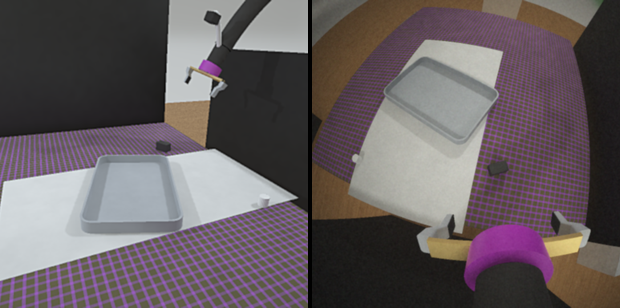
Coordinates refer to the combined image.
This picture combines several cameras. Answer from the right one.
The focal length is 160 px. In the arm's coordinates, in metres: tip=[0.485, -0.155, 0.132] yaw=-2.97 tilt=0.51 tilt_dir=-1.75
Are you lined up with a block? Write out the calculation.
Block: at (497, 168)
Where the gripper would land: (483, 212)
Offset right in the image ≈ 0.027 m
Offset up in the image ≈ 0.094 m
Image right, in the arm's axes = (cos(yaw), sin(yaw)) = (cos(-2.97), sin(-2.97)) = (-0.985, -0.171)
Image up, in the arm's axes = (-sin(yaw), cos(yaw)) = (0.171, -0.985)
Move = offset right · image right + offset up · image up = 0.027 · (-0.985, -0.171) + 0.094 · (0.171, -0.985) = (-0.011, -0.097) m
Target = tip + move = (0.485, -0.155) + (-0.011, -0.097) = (0.474, -0.252) m
Length of the move = √((-0.011)² + (-0.097)²) = 0.098 m
Lined up (within 0.02 m)? 0.098 ≥ 0.02, so no
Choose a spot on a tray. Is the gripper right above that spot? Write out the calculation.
Tray: at (442, 98)
Where the gripper would land: (483, 212)
Offset right in the image ≈ -0.111 m
Offset up in the image ≈ 0.282 m
Image right, in the arm's axes = (cos(yaw), sin(yaw)) = (cos(-2.97), sin(-2.97)) = (-0.985, -0.171)
Image up, in the arm's axes = (-sin(yaw), cos(yaw)) = (0.171, -0.985)
Move = offset right · image right + offset up · image up = -0.111 · (-0.985, -0.171) + 0.282 · (0.171, -0.985) = (0.158, -0.259) m
Target = tip + move = (0.485, -0.155) + (0.158, -0.259) = (0.643, -0.414) m
Length of the move = √(0.158² + (-0.259)²) = 0.303 m
Lined up (within 0.02 m)? 0.303 ≥ 0.02, so no
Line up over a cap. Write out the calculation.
Cap: at (357, 158)
Where the gripper would land: (483, 212)
Offset right in the image ≈ -0.312 m
Offset up in the image ≈ 0.101 m
Image right, in the arm's axes = (cos(yaw), sin(yaw)) = (cos(-2.97), sin(-2.97)) = (-0.985, -0.171)
Image up, in the arm's axes = (-sin(yaw), cos(yaw)) = (0.171, -0.985)
Move = offset right · image right + offset up · image up = -0.312 · (-0.985, -0.171) + 0.101 · (0.171, -0.985) = (0.325, -0.046) m
Target = tip + move = (0.485, -0.155) + (0.325, -0.046) = (0.810, -0.201) m
Length of the move = √(0.325² + (-0.046)²) = 0.328 m
Lined up to begin with (within 0.02 m)? 0.328 ≥ 0.02, so no
